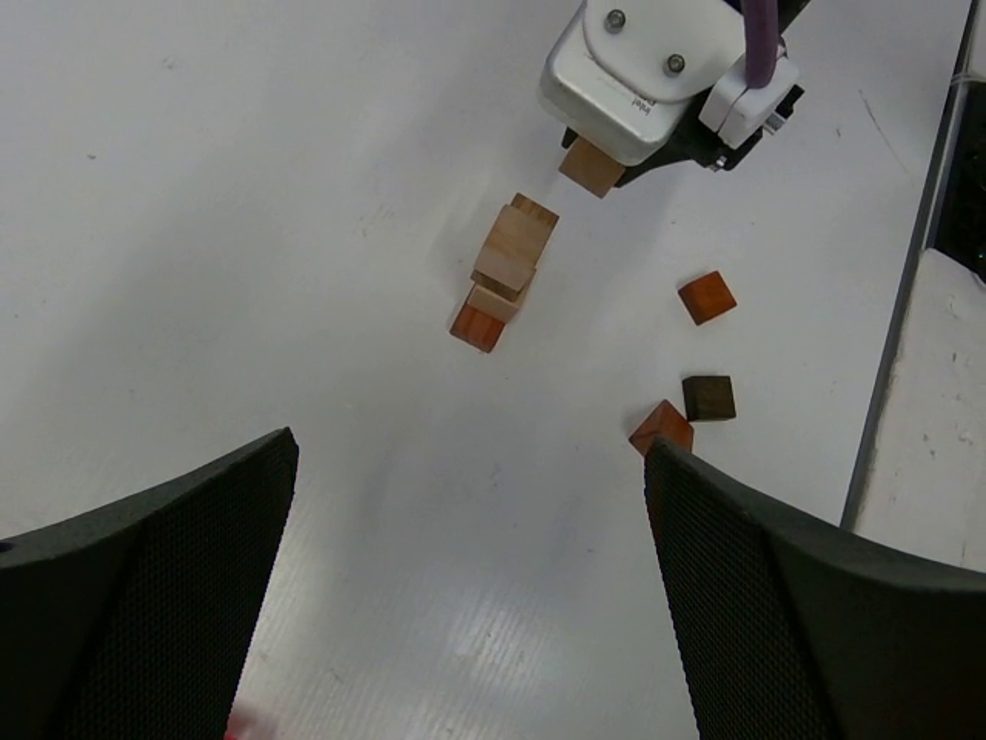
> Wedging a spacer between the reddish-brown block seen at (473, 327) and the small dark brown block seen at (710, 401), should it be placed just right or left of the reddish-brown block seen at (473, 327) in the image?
right
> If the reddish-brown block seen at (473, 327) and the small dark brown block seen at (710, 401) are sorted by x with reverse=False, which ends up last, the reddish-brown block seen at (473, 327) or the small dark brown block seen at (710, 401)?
the small dark brown block
